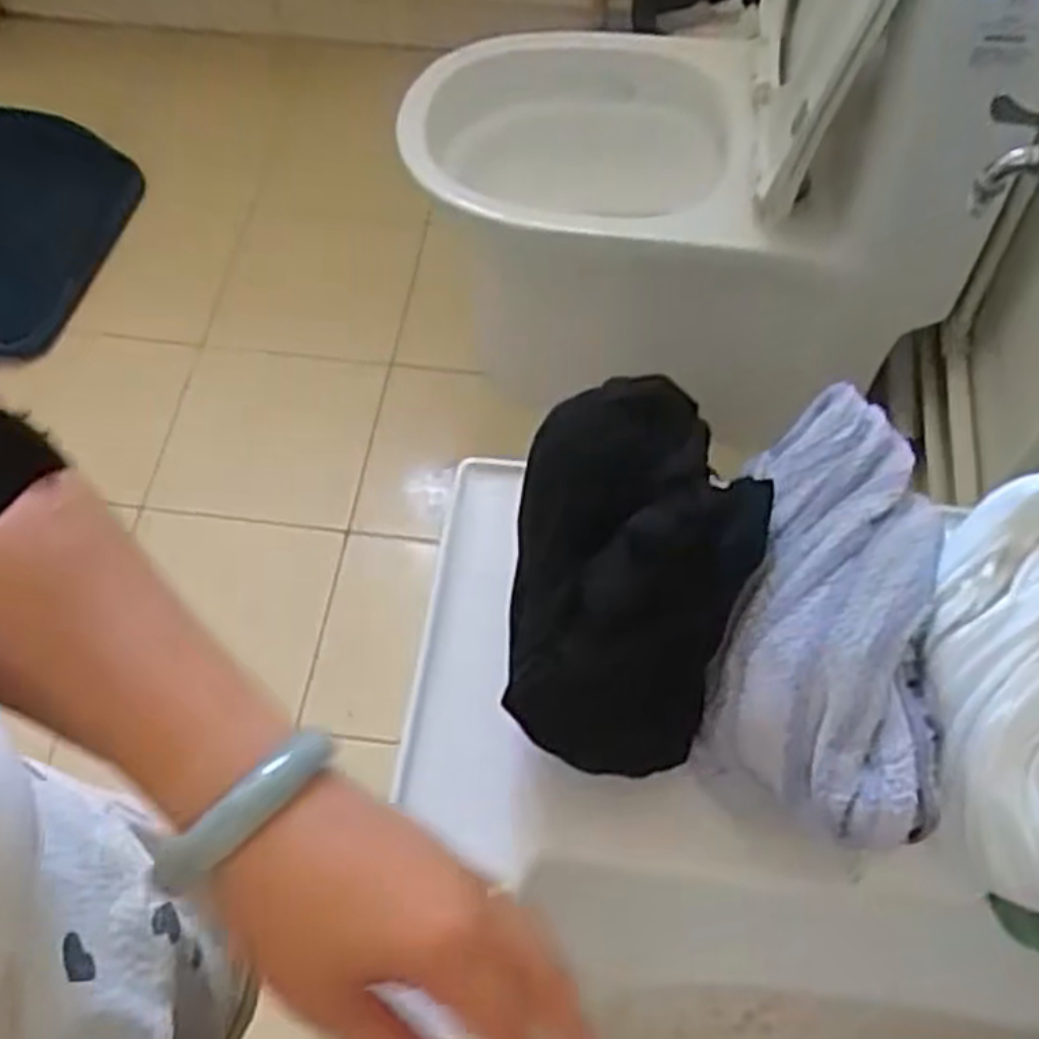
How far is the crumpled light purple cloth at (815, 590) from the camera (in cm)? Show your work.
Opposite edges: (880, 409), (801, 824)
Real size ~ 17.1 cm
Apparent size = sqrt((880 - 801)**2 + (824 - 409)**2) = 422 px
Focal length ~ 1030 px
Depth = focal length * real size / apparent size = 1030 * 17.1 / 422 = 41.7 cm
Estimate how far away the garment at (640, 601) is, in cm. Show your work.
Opposite edges: (665, 376), (607, 775)
Real size ~ 16.5 cm
Apparent size = sqrt((665 - 607)**2 + (775 - 376)**2) = 403 px
Depth = focal length * real size / apparent size = 1030 * 16.5 / 403 = 42.2 cm
